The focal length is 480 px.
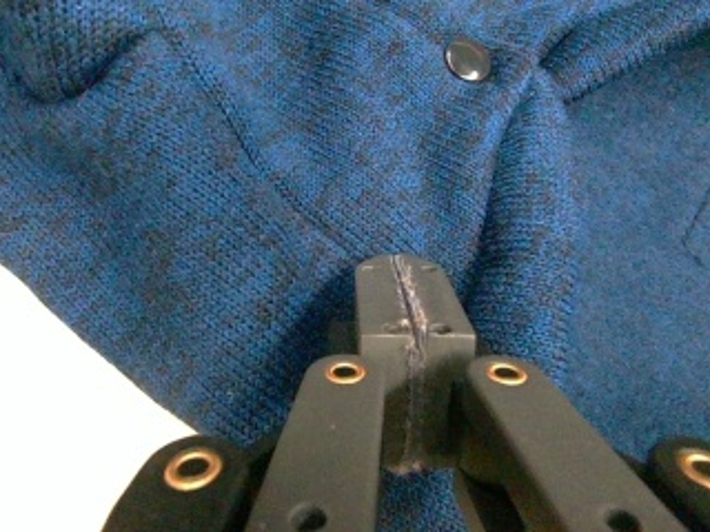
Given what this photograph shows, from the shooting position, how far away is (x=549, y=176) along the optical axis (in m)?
0.122

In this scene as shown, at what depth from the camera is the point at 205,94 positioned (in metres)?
0.105

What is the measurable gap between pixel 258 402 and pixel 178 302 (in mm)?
36

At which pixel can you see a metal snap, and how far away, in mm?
(467, 58), 144 mm

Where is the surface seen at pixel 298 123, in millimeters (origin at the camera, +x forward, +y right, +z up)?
(129, -15, 38)

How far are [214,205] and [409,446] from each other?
0.073 m

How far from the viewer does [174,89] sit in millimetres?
103

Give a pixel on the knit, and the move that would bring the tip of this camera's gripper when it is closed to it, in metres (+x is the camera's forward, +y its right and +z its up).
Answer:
(216, 167), offset (-0.002, -0.041, 0.030)

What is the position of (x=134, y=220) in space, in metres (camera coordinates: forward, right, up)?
(0.118, -0.054, 0.011)

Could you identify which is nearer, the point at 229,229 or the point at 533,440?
the point at 533,440

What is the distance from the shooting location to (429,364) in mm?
77

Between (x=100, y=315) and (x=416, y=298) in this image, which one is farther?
(x=100, y=315)

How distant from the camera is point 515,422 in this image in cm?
6.2

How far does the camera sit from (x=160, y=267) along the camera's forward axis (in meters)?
0.117

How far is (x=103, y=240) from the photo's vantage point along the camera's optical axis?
11.9 cm

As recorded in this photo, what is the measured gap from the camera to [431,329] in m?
0.079

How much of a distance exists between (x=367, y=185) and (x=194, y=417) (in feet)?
0.200

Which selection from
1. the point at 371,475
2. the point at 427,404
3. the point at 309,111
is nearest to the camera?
the point at 371,475

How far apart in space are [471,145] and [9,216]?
11.9 cm
